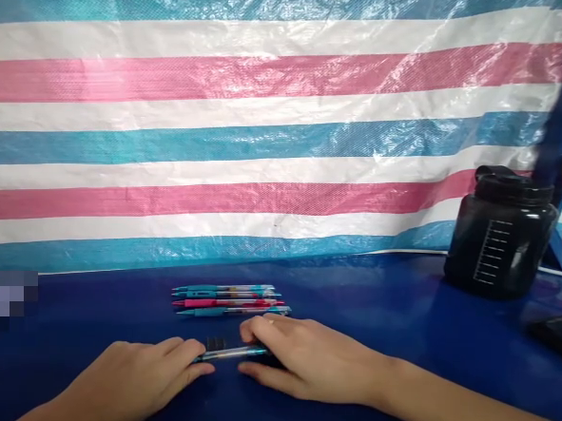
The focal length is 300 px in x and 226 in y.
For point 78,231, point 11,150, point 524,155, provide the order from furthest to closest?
point 524,155 → point 78,231 → point 11,150

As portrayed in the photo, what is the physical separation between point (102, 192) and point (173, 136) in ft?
0.606

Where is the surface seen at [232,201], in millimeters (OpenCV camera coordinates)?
(-86, -21, 539)

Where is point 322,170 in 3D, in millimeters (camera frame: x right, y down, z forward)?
(70, -93, 545)

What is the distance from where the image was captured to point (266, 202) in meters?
0.551

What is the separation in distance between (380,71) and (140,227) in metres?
0.522

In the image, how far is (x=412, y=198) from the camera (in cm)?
57.7

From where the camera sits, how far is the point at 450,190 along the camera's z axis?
62.3 cm

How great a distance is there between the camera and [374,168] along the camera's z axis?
20.54 inches

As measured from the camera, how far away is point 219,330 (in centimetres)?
39.2

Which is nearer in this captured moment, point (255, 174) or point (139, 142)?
point (139, 142)

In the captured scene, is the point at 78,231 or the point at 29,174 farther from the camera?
the point at 78,231

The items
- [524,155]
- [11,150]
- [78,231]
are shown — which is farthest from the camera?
[524,155]

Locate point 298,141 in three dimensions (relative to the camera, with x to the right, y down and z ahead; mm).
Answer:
(30, -150, 498)

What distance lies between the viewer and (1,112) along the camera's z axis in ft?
1.162

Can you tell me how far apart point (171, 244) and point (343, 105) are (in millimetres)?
434

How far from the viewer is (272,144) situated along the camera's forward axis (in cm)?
48.7

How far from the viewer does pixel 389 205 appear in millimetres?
574

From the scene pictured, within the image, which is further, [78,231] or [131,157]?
[78,231]

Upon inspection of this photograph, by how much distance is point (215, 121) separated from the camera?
0.429 metres

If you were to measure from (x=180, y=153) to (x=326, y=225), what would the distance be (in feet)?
0.979

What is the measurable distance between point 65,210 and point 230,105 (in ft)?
1.236

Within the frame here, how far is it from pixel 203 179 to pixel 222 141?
3.77 inches
